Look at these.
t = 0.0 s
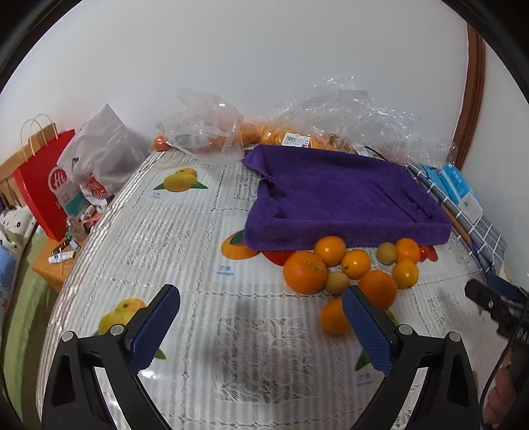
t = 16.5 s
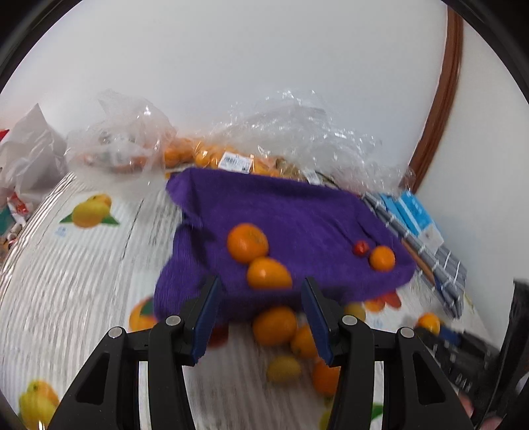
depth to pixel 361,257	11 inches
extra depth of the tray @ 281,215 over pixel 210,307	8 inches
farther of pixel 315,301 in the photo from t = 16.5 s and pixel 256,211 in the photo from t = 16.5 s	pixel 256,211 in the photo from t = 16.5 s
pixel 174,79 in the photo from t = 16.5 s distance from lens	12 inches
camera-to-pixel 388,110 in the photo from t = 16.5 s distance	18 inches
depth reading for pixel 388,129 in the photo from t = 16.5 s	19 inches
